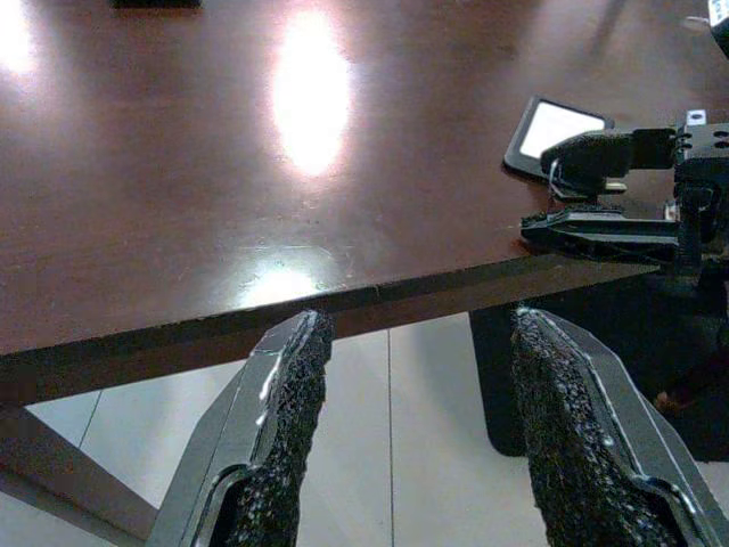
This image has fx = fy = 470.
Given point <300, 359> and point <344, 162>, return the one farther from the camera. -> point <344, 162>
Given point <363, 119> and point <386, 54>, return the one farther from the camera. -> point <386, 54>
Given point <294, 120> and point <103, 21>, return the one farther from the camera. -> point <103, 21>
the depth at point <64, 21> (centimeters)? Digits only. -> 30.9
Estimate the real-world distance between point <386, 54> and point <294, 120>. [centimeters] Digits only. -> 10.4
What is the direct line distance between point <300, 359> and point <103, 21> (centimeters)? Digits only. -> 33.7
